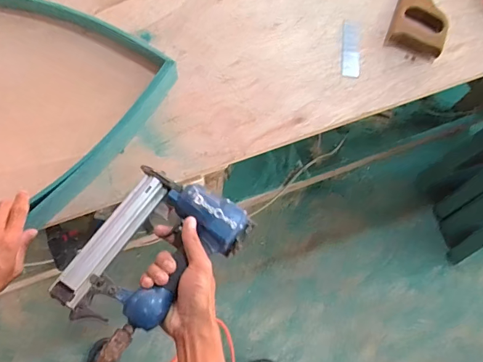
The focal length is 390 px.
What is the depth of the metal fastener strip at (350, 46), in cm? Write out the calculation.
Edges: (350, 21), (350, 77)
Actual span: about 9.7 cm
Span in the image = 77 - 21 = 56 px
Distance from the camera = focal length * actual span / span in the image = 390 * 9.7 / 56 = 67.6 cm
